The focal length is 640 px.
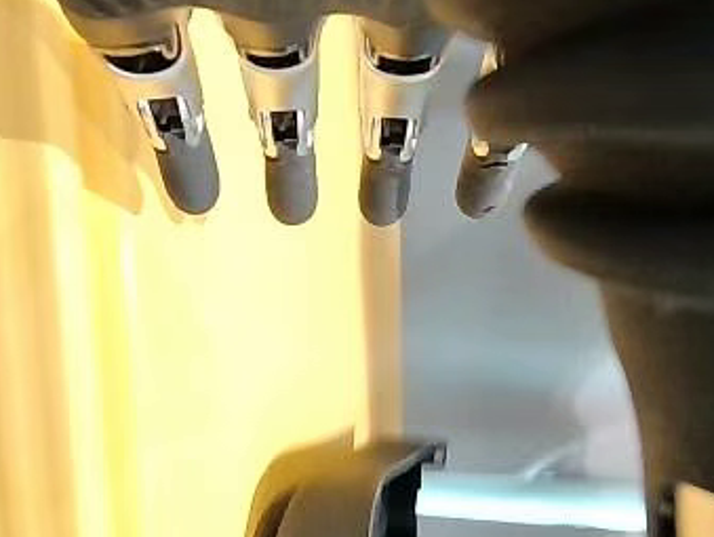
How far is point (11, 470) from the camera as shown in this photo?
14.9 centimetres

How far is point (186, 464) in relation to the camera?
0.198m

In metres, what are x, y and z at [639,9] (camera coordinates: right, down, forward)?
(0.022, -0.020, 0.052)

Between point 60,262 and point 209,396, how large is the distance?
0.082 metres

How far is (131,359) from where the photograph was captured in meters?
0.169

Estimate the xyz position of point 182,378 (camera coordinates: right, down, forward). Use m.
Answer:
(-0.053, 0.034, 0.191)

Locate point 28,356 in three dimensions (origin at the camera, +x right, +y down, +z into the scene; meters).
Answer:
(-0.076, 0.021, 0.145)

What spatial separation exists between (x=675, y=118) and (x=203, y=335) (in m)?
0.173

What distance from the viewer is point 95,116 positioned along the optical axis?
0.496ft

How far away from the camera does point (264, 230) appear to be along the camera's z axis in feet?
0.857

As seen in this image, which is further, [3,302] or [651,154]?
[3,302]

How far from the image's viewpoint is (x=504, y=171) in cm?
15.4

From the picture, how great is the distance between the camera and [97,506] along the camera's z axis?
159 mm

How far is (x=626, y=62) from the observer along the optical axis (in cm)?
5.2

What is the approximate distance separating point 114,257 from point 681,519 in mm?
138

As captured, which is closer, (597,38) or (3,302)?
(597,38)

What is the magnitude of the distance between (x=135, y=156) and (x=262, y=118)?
0.038 metres

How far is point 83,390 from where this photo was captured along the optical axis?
0.154 meters

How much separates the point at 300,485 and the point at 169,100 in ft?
0.660

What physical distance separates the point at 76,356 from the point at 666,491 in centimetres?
13.1

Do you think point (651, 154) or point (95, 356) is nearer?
point (651, 154)
